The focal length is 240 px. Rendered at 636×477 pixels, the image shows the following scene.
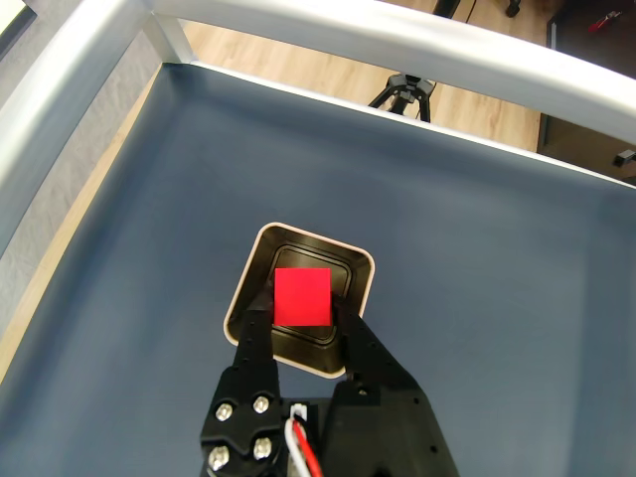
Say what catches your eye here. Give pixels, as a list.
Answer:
- red cube (303, 295)
- container (260, 254)

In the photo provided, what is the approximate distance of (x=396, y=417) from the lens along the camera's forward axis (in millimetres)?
73

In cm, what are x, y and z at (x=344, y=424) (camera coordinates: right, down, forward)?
(1.0, 5.4, 7.1)

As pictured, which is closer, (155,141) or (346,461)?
(346,461)

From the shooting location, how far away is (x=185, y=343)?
0.19 metres

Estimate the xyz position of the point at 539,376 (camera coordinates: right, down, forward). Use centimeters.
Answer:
(18.4, 11.1, 19.5)

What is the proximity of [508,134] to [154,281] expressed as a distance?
1.60 meters

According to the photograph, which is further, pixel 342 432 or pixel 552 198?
pixel 552 198

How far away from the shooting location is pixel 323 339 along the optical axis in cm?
17.0

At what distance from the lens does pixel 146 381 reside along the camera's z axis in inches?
7.21

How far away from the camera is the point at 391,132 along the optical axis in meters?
0.24

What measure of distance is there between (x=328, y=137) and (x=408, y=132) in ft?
0.26

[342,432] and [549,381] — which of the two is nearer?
[342,432]

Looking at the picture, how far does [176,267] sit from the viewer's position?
0.20m

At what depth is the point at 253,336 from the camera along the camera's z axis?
0.343 ft

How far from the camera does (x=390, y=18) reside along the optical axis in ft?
0.51

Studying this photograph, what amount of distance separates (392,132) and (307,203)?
10.9 cm

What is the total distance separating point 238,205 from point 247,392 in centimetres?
16.7
